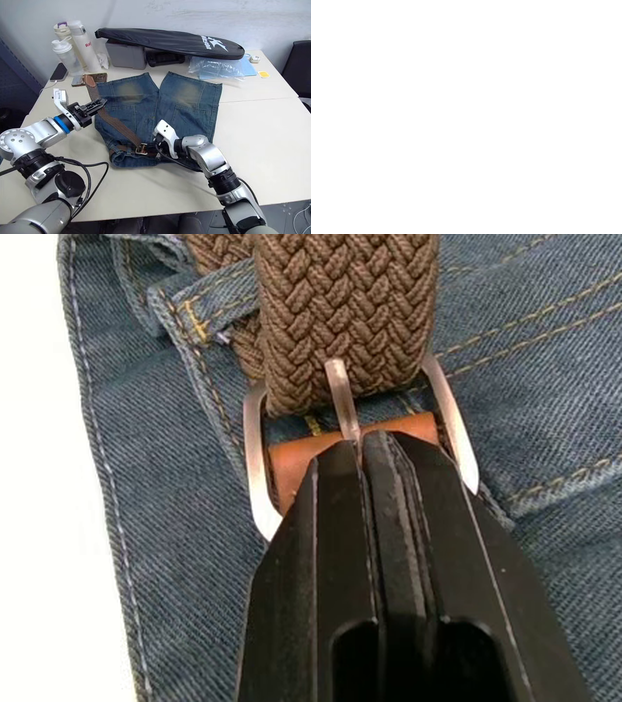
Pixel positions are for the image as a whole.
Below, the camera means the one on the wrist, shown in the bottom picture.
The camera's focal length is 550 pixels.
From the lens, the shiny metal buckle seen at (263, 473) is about 10 centimetres away.
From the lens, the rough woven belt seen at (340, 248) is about 8 centimetres away.
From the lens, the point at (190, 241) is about 12 centimetres away.
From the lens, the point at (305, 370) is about 10 centimetres away.
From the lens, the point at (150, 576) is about 11 centimetres away.
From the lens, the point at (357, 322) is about 9 centimetres away.
